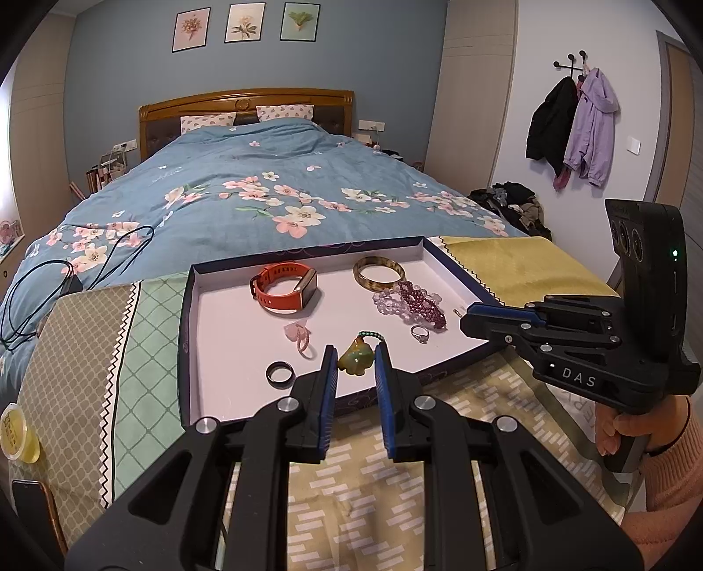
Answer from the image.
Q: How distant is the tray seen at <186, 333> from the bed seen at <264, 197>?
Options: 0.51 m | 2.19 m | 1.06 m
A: 0.51 m
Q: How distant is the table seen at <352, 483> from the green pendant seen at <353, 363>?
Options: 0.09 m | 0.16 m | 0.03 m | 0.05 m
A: 0.09 m
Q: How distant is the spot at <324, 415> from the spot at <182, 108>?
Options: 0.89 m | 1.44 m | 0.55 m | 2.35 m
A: 2.35 m
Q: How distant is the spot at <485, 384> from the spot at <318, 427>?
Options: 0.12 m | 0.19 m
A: 0.19 m
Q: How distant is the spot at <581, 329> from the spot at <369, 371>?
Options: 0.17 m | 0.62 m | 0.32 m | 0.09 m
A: 0.17 m
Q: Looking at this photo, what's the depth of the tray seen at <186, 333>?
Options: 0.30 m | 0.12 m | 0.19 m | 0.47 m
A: 0.19 m
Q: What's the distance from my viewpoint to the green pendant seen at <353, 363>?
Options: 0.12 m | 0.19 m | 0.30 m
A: 0.12 m
